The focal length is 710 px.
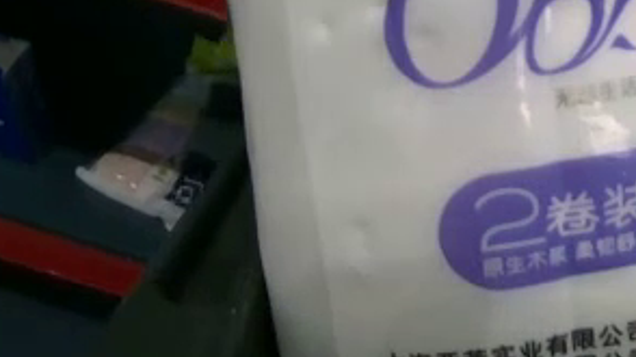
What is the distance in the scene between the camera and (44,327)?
1075mm

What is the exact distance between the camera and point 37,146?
789mm

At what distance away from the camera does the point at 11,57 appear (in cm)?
69.0

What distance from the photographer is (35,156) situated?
792 millimetres

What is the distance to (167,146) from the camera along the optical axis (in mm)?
790

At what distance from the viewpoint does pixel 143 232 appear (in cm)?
76.5
